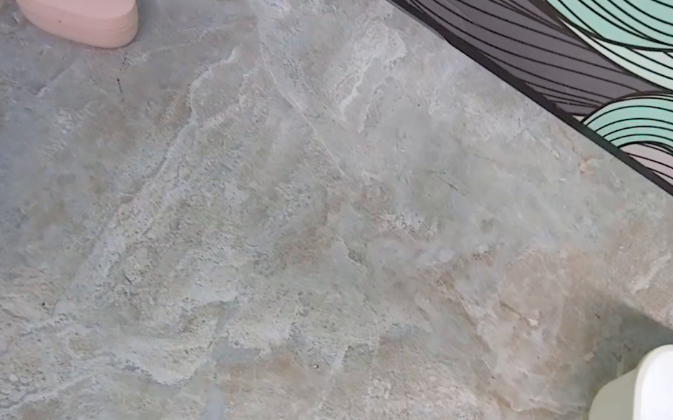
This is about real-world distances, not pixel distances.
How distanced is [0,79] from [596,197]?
1.409ft

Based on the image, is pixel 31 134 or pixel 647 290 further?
pixel 647 290

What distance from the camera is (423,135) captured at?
1.298 ft

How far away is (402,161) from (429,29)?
147mm

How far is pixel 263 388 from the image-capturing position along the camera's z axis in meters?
0.277

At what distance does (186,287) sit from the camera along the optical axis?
0.297m

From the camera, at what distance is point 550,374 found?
1.029 ft

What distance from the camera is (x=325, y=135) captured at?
37.2cm

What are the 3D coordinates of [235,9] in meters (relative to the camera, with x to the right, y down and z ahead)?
(-0.065, -0.133, 0.409)

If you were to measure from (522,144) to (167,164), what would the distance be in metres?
0.280

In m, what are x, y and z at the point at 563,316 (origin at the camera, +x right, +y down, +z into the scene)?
(0.176, 0.076, 0.341)

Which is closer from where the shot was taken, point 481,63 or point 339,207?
point 339,207

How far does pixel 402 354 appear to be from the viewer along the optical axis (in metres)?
0.301

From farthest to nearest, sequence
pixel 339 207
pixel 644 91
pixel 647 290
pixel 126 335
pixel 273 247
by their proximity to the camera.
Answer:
pixel 644 91 → pixel 647 290 → pixel 339 207 → pixel 273 247 → pixel 126 335

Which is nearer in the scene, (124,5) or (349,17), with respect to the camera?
(124,5)

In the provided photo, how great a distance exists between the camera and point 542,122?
0.443 meters

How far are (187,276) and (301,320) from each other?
0.215 ft

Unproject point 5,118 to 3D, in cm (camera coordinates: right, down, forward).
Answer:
(-17.0, -4.2, 32.6)

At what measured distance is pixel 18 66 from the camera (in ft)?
1.127

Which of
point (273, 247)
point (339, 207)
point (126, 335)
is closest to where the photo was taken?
point (126, 335)

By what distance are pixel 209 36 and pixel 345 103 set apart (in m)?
0.098

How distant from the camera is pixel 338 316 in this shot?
0.306 meters

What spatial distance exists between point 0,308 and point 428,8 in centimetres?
39.8
